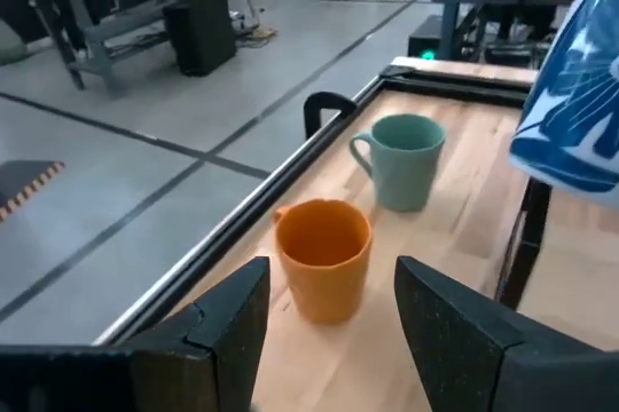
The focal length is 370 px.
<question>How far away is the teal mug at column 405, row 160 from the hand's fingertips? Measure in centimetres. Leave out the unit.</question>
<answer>33.7</answer>
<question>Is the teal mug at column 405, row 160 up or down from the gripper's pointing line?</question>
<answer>down</answer>
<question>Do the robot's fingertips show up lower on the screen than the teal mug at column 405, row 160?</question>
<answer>yes</answer>
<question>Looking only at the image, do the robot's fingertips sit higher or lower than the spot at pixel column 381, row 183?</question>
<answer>lower</answer>
